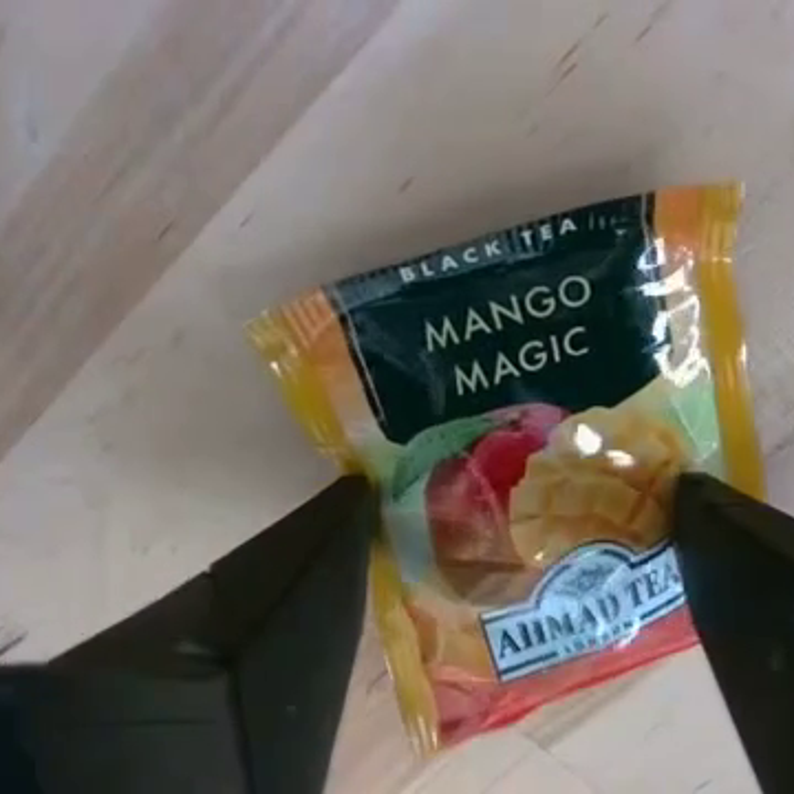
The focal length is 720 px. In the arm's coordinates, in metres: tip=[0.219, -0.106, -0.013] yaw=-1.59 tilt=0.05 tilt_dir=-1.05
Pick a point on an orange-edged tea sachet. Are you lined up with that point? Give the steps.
Orange-edged tea sachet: pixel (519, 442)
Where the gripper would land: (537, 512)
Error right in the image ~ -0.004 m
Error up in the image ~ 0.016 m
Image right, in the arm's axes = (cos(yaw), sin(yaw)) = (cos(-1.59), sin(-1.59)) = (-0.019, -1.000)
Image up, in the arm's axes = (-sin(yaw), cos(yaw)) = (1.000, -0.019)
Move = error right * image right + error up * image up = -0.004 * (-0.019, -1.000) + 0.016 * (1.000, -0.019) = (0.016, 0.004) m
Target = tip + move = (0.219, -0.106) + (0.016, 0.004) = (0.235, -0.102) m
Length of the move = sqrt(0.016**2 + 0.004**2) = 0.016 m
Lined up (within 0.02 m)? 0.016 < 0.02, so yes
